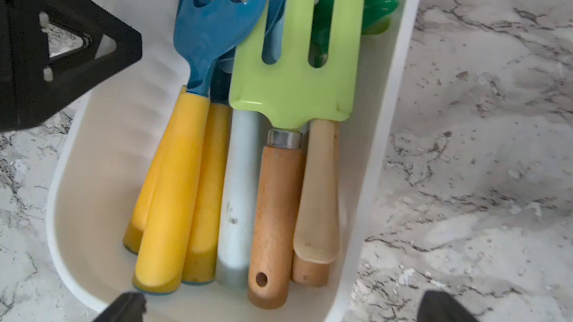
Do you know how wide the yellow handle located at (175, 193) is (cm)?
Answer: About 2 cm
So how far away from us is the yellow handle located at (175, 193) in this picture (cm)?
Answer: About 18 cm
